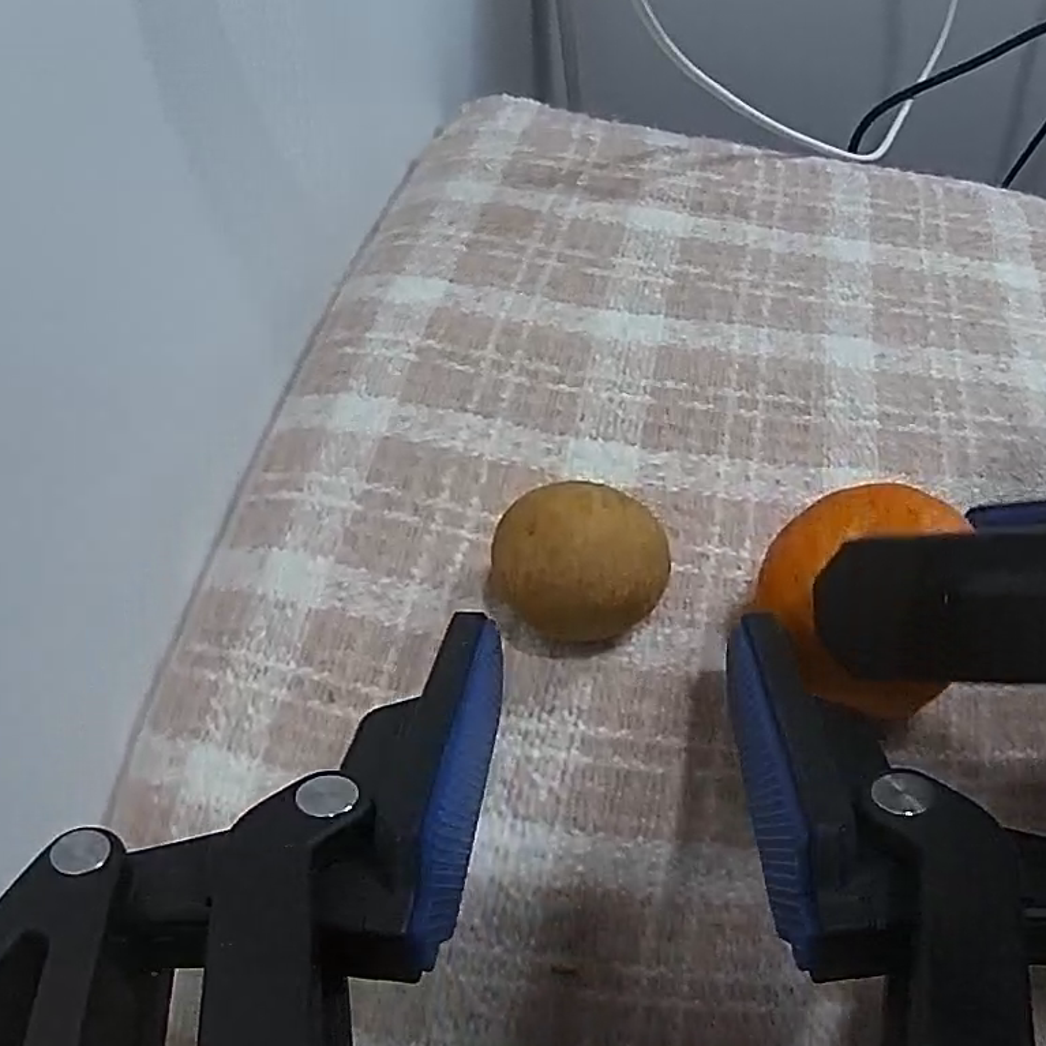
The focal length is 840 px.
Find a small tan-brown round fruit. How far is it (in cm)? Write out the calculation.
Pixel: (581, 558)
Endpoints: (518, 498), (640, 619)
Apparent span = sqrt((640 - 518)^2 + (619 - 498)^2) = 172 px
Actual span: about 2.7 cm
Distance = focal length * actual span / apparent span = 840 * 2.7 / 172 = 13.2 cm
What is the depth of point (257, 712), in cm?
12.5
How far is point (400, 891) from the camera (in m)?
0.069
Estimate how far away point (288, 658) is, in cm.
13.2
